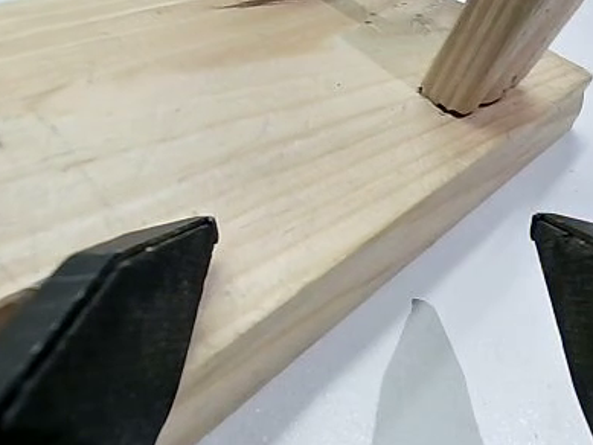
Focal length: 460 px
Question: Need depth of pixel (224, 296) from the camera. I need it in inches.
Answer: The depth is 4.0 in.

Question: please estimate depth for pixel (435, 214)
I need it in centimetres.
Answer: It's 13.3 cm away.

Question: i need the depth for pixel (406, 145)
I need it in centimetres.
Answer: It's 13.6 cm away.

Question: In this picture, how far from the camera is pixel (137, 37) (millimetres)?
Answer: It's 167 mm away.

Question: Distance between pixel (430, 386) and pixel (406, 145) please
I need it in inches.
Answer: Straight line: 2.7 in.

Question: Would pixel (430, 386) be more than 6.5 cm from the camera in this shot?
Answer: Yes

